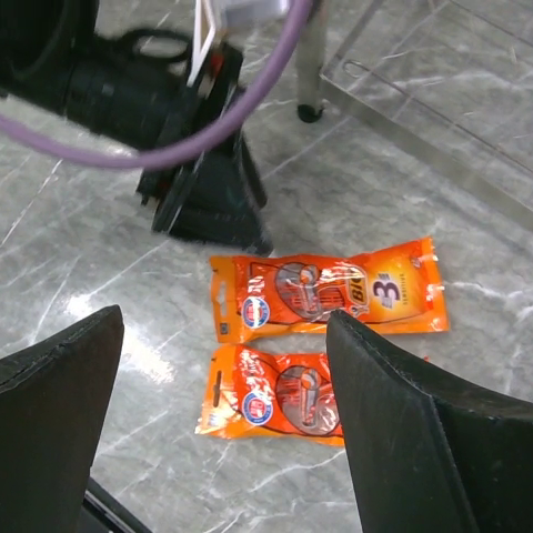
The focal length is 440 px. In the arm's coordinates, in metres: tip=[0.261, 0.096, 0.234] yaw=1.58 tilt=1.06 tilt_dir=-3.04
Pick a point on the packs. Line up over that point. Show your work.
Packs: at (284, 393)
Spot straight below the gripper: (276, 332)
Offset right in the picture ≈ 0.007 m
Offset up in the picture ≈ -0.047 m
Picture right, in the arm's axes = (cos(yaw), sin(yaw)) = (cos(1.58), sin(1.58)) = (-0.009, 1.000)
Picture up, in the arm's axes = (-sin(yaw), cos(yaw)) = (-1.000, -0.009)
Move = offset right × picture right + offset up × picture up = 0.007 × (-0.009, 1.000) + (-0.047) × (-1.000, -0.009) = (0.047, 0.007) m
Goal = tip + move = (0.261, 0.096) + (0.047, 0.007) = (0.308, 0.103) m
Distance to move = √(0.047² + 0.007²) = 0.048 m
Lined up before moving (within 0.02 m)? 0.048 ≥ 0.02, so no
